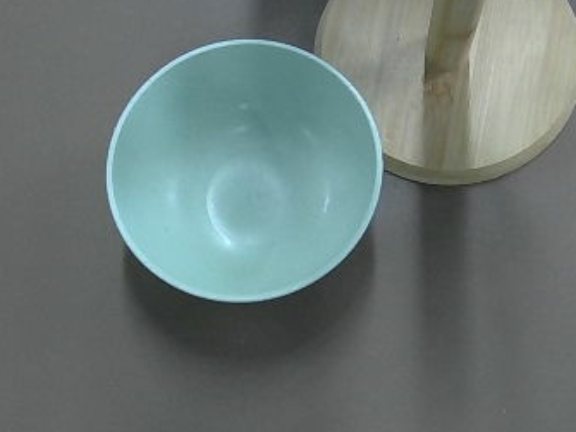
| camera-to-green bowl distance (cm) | 43.7 |
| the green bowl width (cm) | 13.4 |
